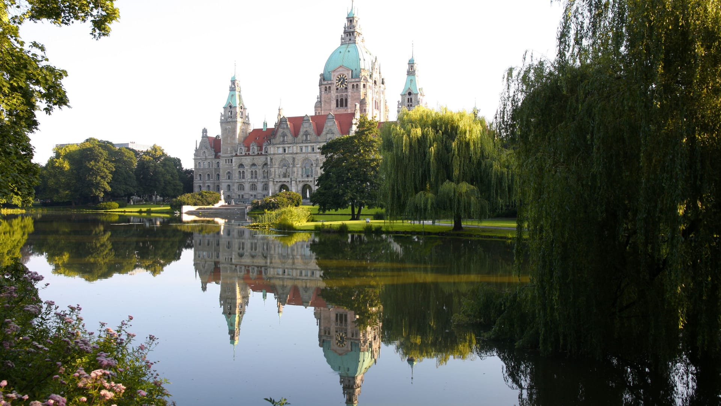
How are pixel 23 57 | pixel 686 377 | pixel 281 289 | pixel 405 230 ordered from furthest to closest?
pixel 405 230 → pixel 281 289 → pixel 23 57 → pixel 686 377

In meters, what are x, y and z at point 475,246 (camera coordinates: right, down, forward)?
(5.14, 1.96, 24.98)

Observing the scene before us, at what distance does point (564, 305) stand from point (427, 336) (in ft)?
9.51

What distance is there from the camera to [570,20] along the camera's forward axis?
9680 millimetres

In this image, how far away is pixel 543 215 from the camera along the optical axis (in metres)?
8.55

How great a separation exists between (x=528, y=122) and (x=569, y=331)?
145 inches

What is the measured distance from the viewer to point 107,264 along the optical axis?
63.1 feet

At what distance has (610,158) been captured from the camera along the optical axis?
8.04 meters

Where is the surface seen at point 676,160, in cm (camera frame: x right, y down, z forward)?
(401, -54, 709)

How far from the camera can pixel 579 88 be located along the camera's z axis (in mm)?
8812

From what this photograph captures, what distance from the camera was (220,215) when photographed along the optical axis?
6266 centimetres

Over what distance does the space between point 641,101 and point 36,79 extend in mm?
10276

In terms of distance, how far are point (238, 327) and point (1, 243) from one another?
1874 centimetres

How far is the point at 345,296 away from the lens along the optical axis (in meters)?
13.9

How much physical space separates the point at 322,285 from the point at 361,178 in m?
28.8

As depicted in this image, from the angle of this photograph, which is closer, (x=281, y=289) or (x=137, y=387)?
(x=137, y=387)

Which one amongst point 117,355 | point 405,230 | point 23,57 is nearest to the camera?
point 117,355

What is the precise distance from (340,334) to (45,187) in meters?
80.5

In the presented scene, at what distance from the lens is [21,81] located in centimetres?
941

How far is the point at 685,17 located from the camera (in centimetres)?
733

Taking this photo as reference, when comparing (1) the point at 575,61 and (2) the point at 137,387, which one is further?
(1) the point at 575,61

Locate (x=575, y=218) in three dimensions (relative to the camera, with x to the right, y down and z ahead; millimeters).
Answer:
(3169, 225, 8242)

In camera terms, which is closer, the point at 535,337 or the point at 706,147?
the point at 706,147
